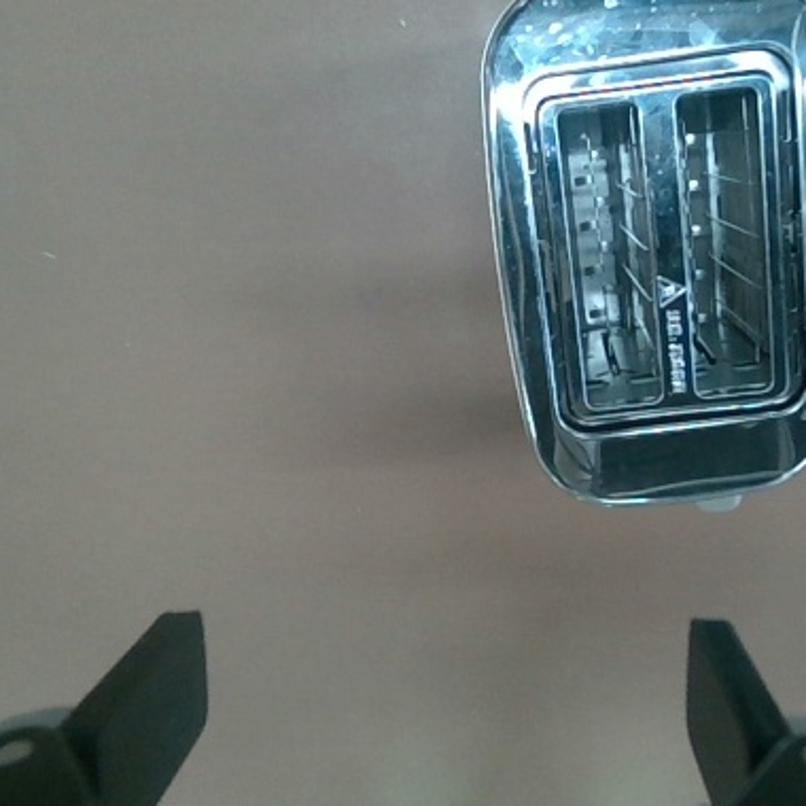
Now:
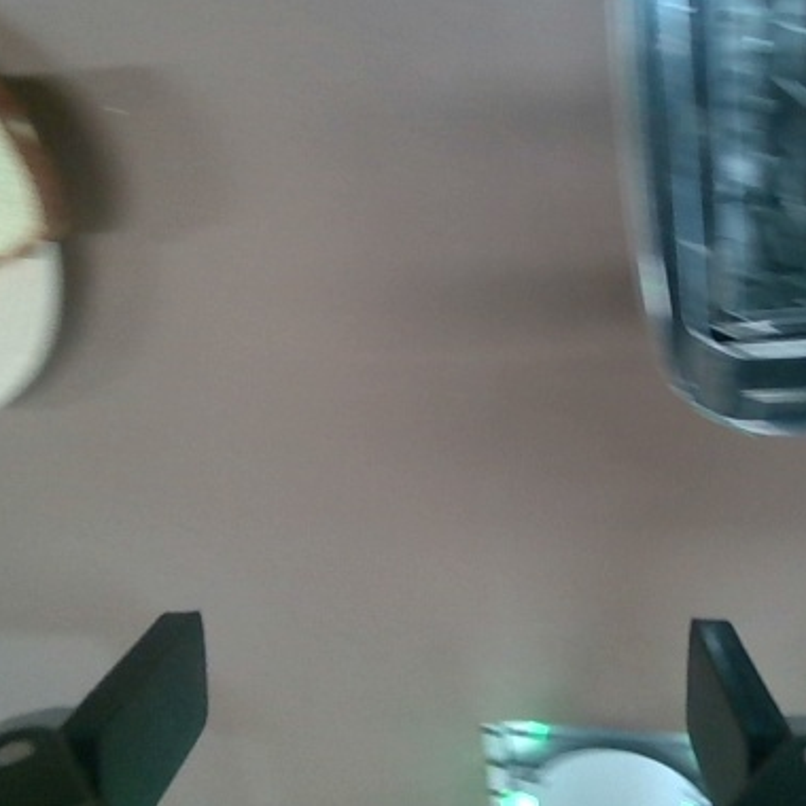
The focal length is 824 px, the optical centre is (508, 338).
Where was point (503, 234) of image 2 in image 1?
[403, 360]
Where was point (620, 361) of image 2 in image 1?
[508, 472]
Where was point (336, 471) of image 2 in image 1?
[242, 590]
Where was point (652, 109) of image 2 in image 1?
[520, 246]
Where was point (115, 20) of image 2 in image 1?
[58, 173]
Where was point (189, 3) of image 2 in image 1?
[128, 161]
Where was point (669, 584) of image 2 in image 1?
[560, 686]
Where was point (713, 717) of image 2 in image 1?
on the gripper
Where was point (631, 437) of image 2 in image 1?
[520, 544]
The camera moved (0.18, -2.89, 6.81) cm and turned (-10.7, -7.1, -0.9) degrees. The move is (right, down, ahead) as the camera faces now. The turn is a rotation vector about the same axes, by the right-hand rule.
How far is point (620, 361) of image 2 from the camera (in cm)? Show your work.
In image 1: (508, 472)
Lens distortion: small
Without the rotation = (508, 472) rotated by (10.7, 7.1, 0.9) degrees = (609, 318)
Shift in y = 318 − 361 = -43 px
Pixels from centre = 318 − 338 = -20 px
Depth = (focal length × move down − pixels from centre × move ahead) / shift = (824 × (-2.89) − (-20) × 6.81) / (-43) = (-2381.36 − (-136.2)) / (-43) = -2245.16 / (-43) = 52.2 cm
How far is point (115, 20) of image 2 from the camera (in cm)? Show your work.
In image 1: (58, 173)
Lens distortion: small
Without the rotation = (58, 173) rotated by (10.7, 7.1, 0.9) degrees = (166, 13)
Shift in x = 166 − 115 = 51 px
Pixels from centre = 166 − 508 = -342 px
Depth = (focal length × move right − pixels from centre × move ahead) / shift = (824 × 0.18 − (-342) × 6.81) / 51 = (148.32 − (-2329.02)) / 51 = 2477.34 / 51 = 48.6 cm
